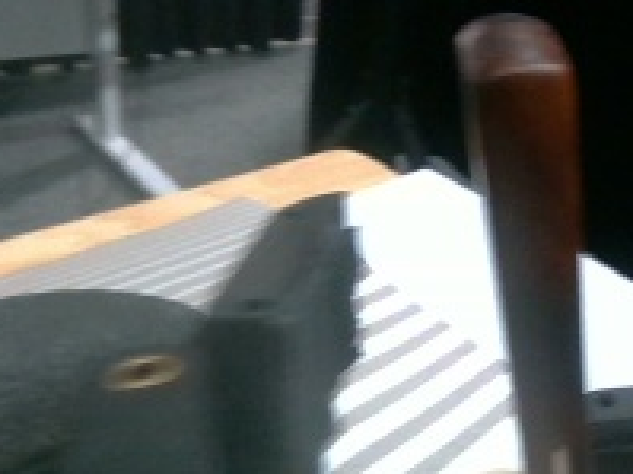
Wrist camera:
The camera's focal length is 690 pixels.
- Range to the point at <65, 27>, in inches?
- The depth is 67.4 inches.
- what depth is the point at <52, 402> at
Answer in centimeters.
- Estimated at 34.5 centimeters.
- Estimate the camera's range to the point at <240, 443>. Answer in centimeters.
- Roughly 7.5 centimeters.
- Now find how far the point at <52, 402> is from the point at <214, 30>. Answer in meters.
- They're about 2.262 meters apart.
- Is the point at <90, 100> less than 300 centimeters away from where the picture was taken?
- Yes.
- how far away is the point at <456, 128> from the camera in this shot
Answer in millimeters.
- It's roughly 1450 millimeters from the lens.
